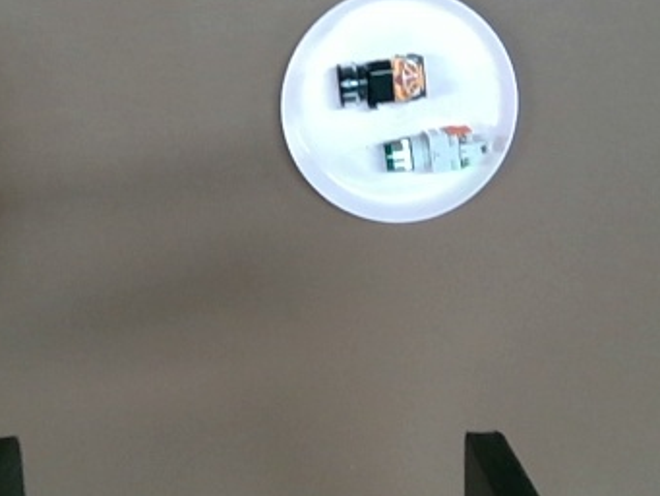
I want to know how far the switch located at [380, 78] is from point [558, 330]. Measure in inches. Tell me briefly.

Going straight from the switch located at [380, 78] to point [558, 330] covers 10.5 inches.

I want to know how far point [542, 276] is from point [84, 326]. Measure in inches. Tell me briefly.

Going straight from point [542, 276] to point [84, 326] covers 15.5 inches.

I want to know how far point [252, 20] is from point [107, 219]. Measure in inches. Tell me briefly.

Going straight from point [252, 20] to point [107, 219] covers 8.1 inches.

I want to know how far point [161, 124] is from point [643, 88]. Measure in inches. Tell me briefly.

Going straight from point [161, 124] to point [643, 88] covers 15.3 inches.

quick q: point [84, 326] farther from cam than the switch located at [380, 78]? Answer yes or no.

Yes

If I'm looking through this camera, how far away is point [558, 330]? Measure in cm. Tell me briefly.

Point [558, 330] is at a depth of 65.3 centimetres.

